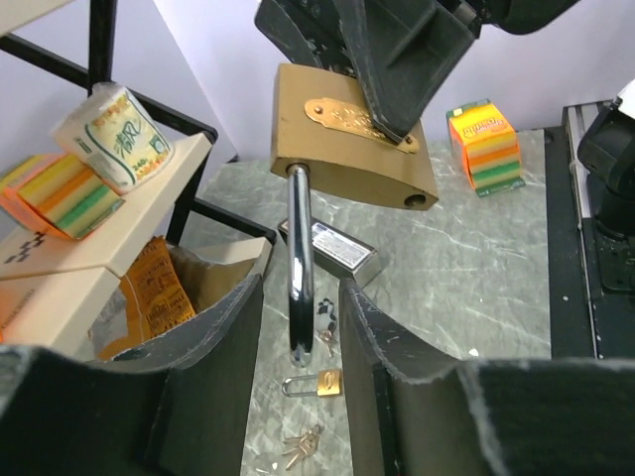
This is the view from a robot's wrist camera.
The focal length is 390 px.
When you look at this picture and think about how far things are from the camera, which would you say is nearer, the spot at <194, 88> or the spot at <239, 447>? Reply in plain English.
The spot at <239, 447>.
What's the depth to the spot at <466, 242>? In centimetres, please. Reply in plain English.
Approximately 52.8 centimeters.
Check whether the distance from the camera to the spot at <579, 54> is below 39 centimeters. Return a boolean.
false
